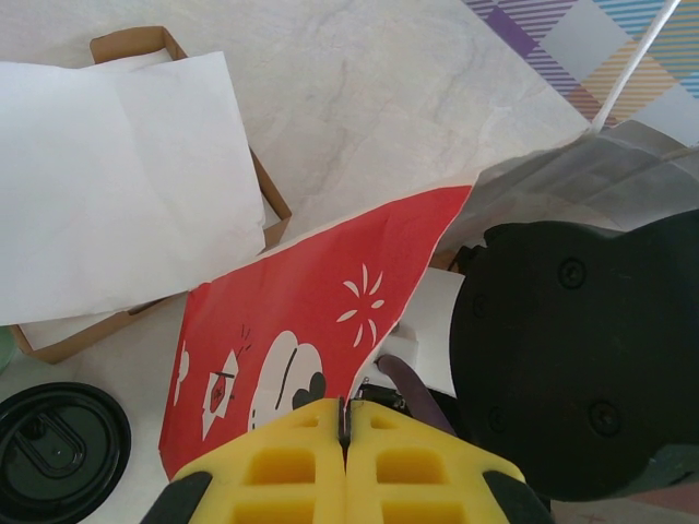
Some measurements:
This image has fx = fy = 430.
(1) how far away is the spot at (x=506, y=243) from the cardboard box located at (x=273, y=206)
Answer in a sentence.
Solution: The cardboard box located at (x=273, y=206) and the spot at (x=506, y=243) sit about 265 mm from each other.
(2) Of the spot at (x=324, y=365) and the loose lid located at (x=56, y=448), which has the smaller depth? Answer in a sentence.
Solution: Between the spot at (x=324, y=365) and the loose lid located at (x=56, y=448), the one that comes first in depth is the spot at (x=324, y=365).
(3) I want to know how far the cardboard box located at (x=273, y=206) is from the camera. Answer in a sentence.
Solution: In camera coordinates, the cardboard box located at (x=273, y=206) has a depth of 348 mm.
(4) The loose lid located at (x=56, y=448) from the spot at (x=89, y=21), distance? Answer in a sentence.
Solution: distance from the loose lid located at (x=56, y=448) to the spot at (x=89, y=21) is roughly 386 mm
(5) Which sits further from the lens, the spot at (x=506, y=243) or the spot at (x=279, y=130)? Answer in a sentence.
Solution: Of the spot at (x=279, y=130) and the spot at (x=506, y=243), the one farther from the camera is the spot at (x=279, y=130).
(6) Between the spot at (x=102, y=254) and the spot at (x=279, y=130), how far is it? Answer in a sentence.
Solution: The straight-line distance between the spot at (x=279, y=130) and the spot at (x=102, y=254) is 215 mm.
